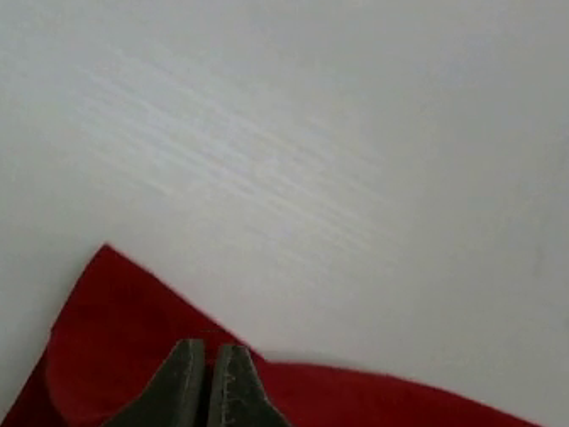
Prompt: quick check: pixel [100, 224] or pixel [508, 402] closer to cam?
Response: It looks like pixel [100, 224] is nearer.

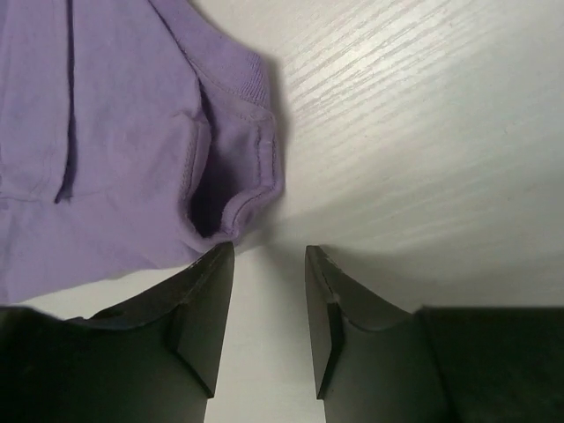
Prompt: quick check: pixel [299, 97] or pixel [172, 264] closer to cam?
Response: It looks like pixel [299, 97] is nearer.

